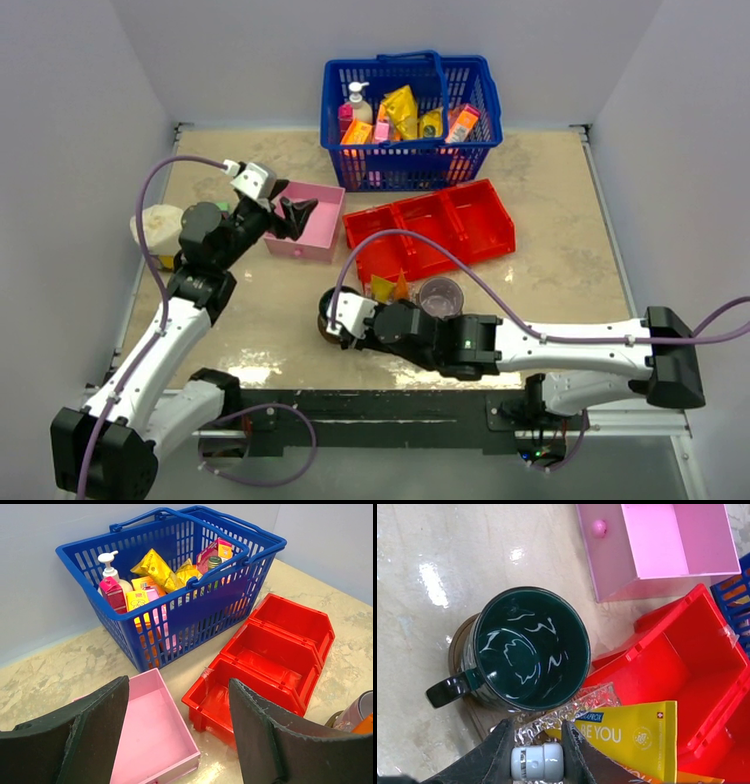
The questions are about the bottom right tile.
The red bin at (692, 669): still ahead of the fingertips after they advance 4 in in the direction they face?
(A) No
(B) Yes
B
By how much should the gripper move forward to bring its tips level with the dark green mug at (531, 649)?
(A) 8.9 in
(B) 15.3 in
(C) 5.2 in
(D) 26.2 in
C
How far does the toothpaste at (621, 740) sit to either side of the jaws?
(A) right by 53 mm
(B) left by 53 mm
A
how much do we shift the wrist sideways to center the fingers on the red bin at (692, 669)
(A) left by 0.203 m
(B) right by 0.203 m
B
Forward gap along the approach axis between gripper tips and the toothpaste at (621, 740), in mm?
21 mm
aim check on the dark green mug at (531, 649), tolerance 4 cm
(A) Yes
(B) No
B
